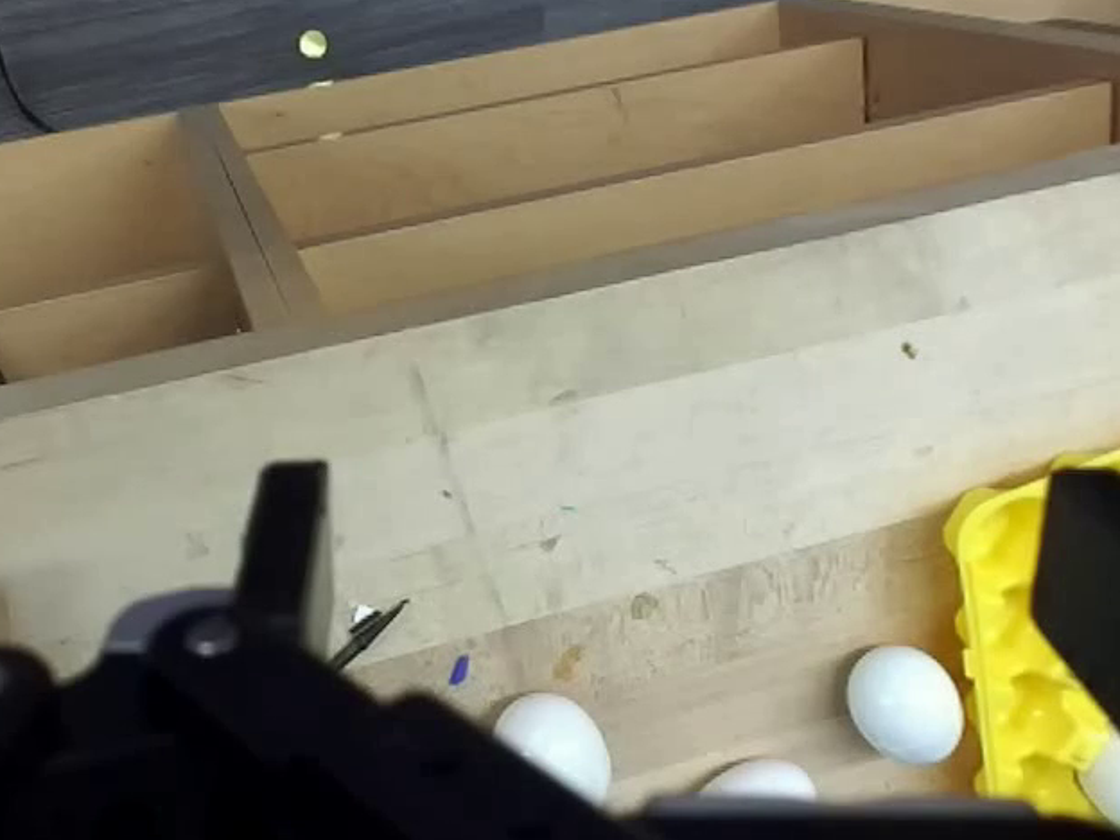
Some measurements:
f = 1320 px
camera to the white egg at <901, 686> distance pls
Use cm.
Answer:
56.2 cm
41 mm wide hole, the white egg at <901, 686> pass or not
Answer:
no
